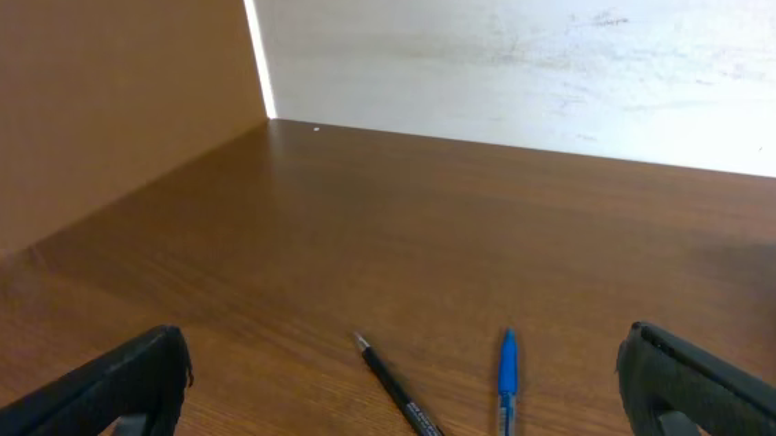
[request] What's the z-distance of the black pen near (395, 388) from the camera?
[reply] In this image, the depth of the black pen near (395, 388) is roughly 11.3 inches.
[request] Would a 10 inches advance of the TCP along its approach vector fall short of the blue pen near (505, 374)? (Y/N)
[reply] N
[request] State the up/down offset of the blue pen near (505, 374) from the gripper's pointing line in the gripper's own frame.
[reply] The vertical component of the blue pen near (505, 374)'s offset from the gripper axis, in the wrist image, is 6.3 inches down.
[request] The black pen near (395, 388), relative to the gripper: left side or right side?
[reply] The side of the gripper that the black pen near (395, 388) is on is the left.
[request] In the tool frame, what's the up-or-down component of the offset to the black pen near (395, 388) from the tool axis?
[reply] The end-effector-frame vertical offset from the gripper line to the black pen near (395, 388) comes out to 6.6 inches down.
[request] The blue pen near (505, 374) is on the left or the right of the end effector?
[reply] Aligning the TCP with the blue pen near (505, 374) requires a shift to the right.
